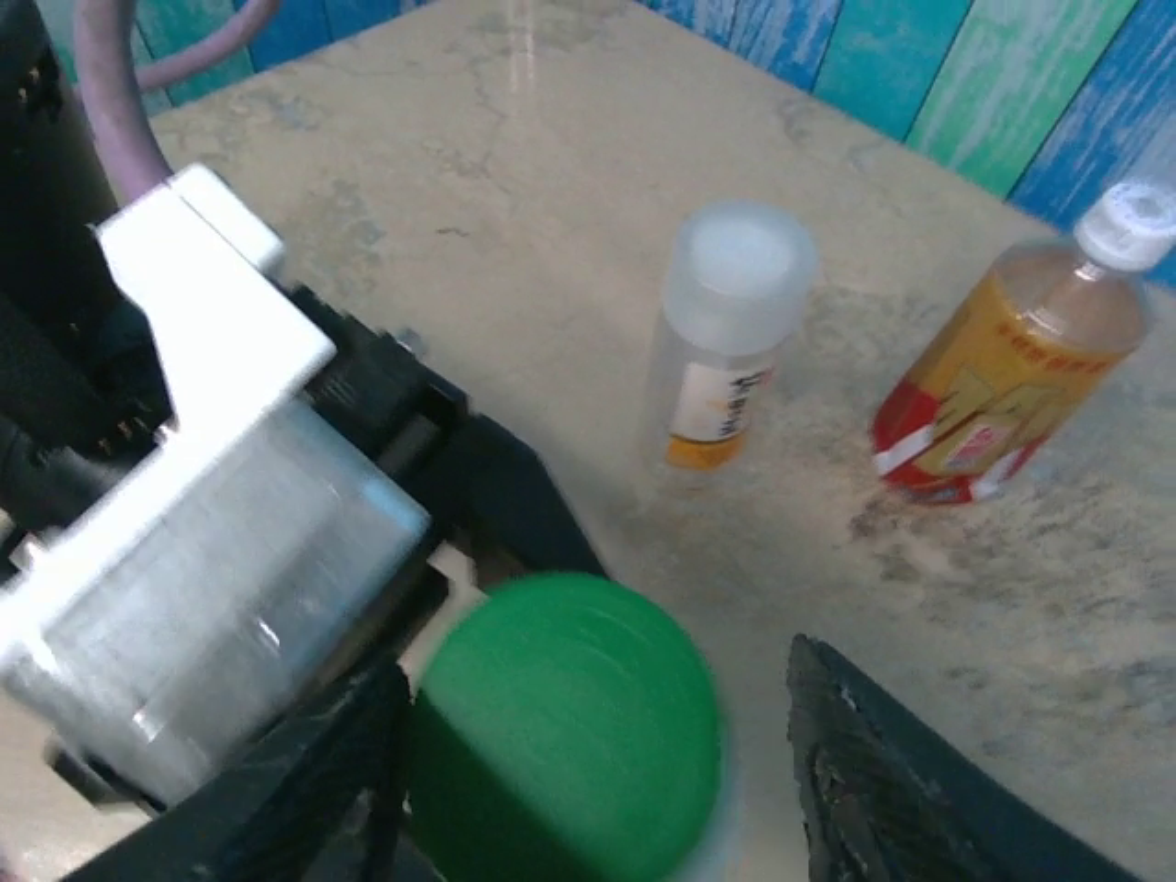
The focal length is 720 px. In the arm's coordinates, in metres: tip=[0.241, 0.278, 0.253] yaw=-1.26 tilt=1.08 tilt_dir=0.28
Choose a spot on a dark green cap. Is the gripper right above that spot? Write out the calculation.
Dark green cap: at (570, 735)
Going straight down, the gripper lands at: (599, 682)
Error right in the picture ≈ -0.004 m
Error up in the picture ≈ -0.009 m
Picture right, in the arm's axes = (cos(yaw), sin(yaw)) = (cos(-1.26), sin(-1.26)) = (0.306, -0.952)
Picture up, in the arm's axes = (-sin(yaw), cos(yaw)) = (0.952, 0.306)
Move = error right · picture right + error up · picture up = -0.004 · (0.306, -0.952) + (-0.009) · (0.952, 0.306) = (-0.010, 0.001) m
Goal = tip + move = (0.241, 0.278) + (-0.010, 0.001) = (0.231, 0.279) m
Length of the move = √((-0.010)² + 0.001²) = 0.010 m
Lined up (within 0.02 m)? 0.010 < 0.02, so yes
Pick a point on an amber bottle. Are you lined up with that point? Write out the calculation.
Amber bottle: at (1002, 370)
Going straight down, the gripper lands at: (599, 682)
Error right in the picture ≈ 0.179 m
Error up in the picture ≈ 0.171 m
Picture right, in the arm's axes = (cos(yaw), sin(yaw)) = (cos(-1.26), sin(-1.26)) = (0.306, -0.952)
Picture up, in the arm's axes = (-sin(yaw), cos(yaw)) = (0.952, 0.306)
Move = error right · picture right + error up · picture up = 0.179 · (0.306, -0.952) + 0.171 · (0.952, 0.306) = (0.218, -0.118) m
Goal = tip + move = (0.241, 0.278) + (0.218, -0.118) = (0.459, 0.160) m
Length of the move = √(0.218² + (-0.118)²) = 0.248 m
Lined up (within 0.02 m)? 0.248 ≥ 0.02, so no
